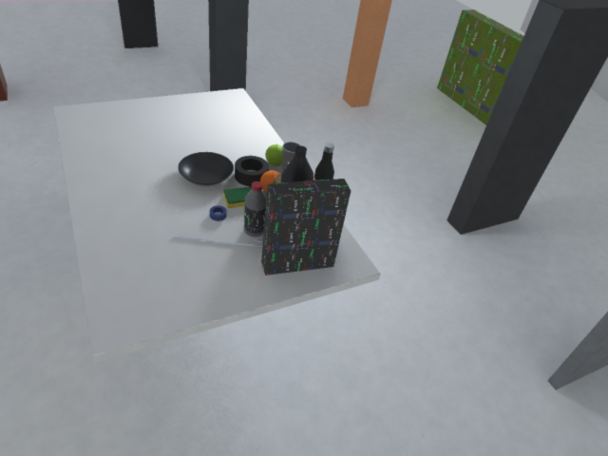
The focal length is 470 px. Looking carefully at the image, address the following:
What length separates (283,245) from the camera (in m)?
1.233

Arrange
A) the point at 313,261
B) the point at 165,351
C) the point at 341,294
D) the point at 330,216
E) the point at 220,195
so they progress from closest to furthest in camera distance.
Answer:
the point at 330,216
the point at 313,261
the point at 220,195
the point at 165,351
the point at 341,294

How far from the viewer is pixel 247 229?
1392mm

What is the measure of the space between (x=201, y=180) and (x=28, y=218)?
1.407 m

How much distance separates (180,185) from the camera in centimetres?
154.4

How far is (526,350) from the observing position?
2.186 meters

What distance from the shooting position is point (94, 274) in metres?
1.231

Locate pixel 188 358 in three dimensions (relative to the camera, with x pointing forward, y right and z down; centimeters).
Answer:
(195.4, -47.9, 54.2)

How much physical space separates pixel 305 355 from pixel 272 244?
3.147 feet

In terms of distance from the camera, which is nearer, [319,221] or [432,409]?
[319,221]

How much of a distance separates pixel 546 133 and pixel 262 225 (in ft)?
5.919

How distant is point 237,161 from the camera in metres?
1.602

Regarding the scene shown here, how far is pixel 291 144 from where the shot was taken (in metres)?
1.620

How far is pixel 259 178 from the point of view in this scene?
1.571 metres

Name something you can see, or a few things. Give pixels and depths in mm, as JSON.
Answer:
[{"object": "sponge", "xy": [236, 197], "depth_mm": 1494}, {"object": "bowl", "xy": [205, 168], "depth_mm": 1623}]

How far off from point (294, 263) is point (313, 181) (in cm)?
24.9

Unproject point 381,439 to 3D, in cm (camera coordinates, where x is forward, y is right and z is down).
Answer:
(179.4, 29.5, 80.6)

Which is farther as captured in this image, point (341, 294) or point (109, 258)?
point (341, 294)
